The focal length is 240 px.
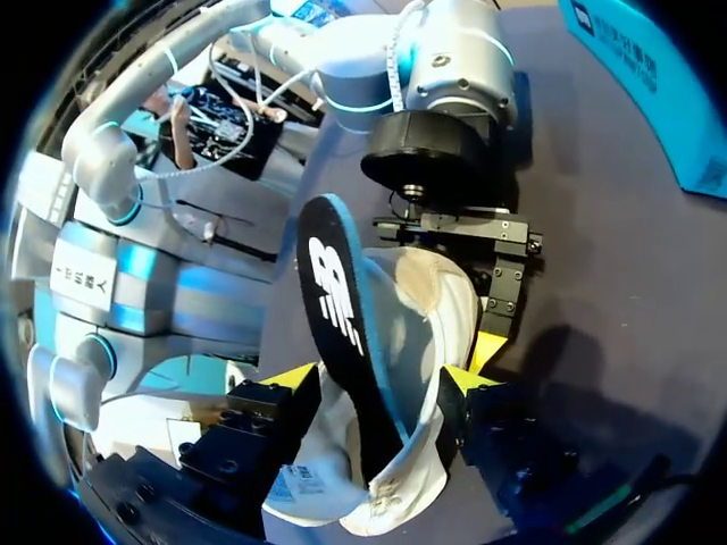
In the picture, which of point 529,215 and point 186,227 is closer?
point 529,215

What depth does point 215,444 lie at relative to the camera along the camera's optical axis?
1.83 inches

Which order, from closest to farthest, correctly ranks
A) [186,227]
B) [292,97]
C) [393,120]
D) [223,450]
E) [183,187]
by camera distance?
[223,450]
[393,120]
[186,227]
[183,187]
[292,97]

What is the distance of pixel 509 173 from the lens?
0.632 ft

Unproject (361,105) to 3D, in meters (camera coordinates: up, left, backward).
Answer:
(0.204, 0.021, -0.226)

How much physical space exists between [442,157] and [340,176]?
329mm

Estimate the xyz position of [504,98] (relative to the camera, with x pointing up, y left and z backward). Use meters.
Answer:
(0.133, -0.092, -0.120)

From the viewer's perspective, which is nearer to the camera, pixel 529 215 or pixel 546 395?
pixel 546 395

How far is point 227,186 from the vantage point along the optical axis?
172.8 centimetres

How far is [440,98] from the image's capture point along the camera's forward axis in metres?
0.138

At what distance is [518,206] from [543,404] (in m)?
0.169

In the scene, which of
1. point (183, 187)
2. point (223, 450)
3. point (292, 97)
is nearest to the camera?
point (223, 450)

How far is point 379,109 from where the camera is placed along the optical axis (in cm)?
23.7

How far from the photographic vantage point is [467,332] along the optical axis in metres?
0.127

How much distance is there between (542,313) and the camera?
15.2 cm

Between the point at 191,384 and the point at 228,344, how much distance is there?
166.6 centimetres

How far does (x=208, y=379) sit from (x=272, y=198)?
1.871m

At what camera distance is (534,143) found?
6.95 inches

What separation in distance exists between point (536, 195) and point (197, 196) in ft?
7.476

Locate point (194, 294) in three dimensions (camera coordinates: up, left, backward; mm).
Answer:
(-45, 535, -541)

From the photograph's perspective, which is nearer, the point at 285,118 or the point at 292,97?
the point at 285,118

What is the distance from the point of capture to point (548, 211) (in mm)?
163

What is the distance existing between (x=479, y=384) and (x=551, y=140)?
0.787ft
